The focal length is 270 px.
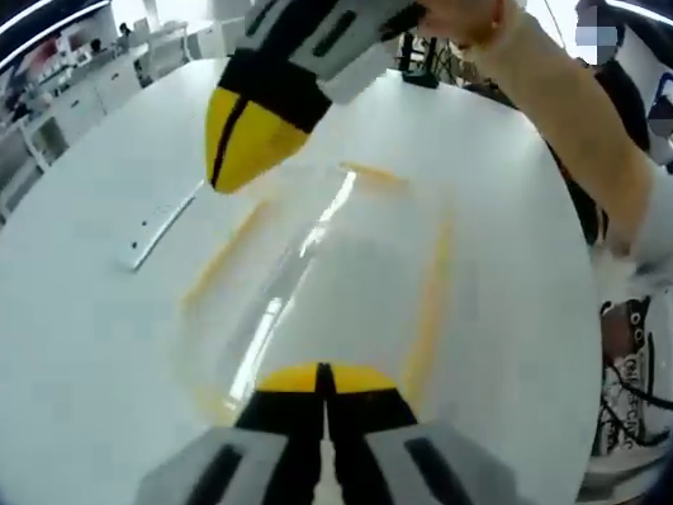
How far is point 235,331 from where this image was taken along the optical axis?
0.21m

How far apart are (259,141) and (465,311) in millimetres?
222

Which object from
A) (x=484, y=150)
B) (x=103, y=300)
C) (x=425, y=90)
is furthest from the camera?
(x=425, y=90)

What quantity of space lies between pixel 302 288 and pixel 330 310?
32 millimetres

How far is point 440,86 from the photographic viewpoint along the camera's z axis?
21.40 inches

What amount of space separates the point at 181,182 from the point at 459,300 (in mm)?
365

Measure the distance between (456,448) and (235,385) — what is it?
0.18 metres

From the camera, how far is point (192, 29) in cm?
160.6

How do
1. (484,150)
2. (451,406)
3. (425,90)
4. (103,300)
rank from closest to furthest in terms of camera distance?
(451,406) → (103,300) → (484,150) → (425,90)

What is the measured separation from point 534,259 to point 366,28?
308mm

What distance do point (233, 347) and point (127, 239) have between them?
0.668 ft

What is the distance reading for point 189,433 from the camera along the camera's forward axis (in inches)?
6.06

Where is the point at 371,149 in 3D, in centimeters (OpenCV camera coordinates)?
(5.2, -14.6, 35.8)

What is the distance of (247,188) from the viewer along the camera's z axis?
306mm

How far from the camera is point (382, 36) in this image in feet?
0.24

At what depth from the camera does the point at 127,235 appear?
259 millimetres

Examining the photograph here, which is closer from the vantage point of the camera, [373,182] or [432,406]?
[432,406]

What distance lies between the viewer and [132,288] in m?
0.22

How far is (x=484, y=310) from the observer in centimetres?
22.5

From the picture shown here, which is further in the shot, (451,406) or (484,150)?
(484,150)

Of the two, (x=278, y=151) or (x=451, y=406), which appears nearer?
(x=278, y=151)

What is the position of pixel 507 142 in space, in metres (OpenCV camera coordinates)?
(0.336, -0.206, 0.409)

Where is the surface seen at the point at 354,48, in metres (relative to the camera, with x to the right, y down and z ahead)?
(0.008, -0.073, 0.076)
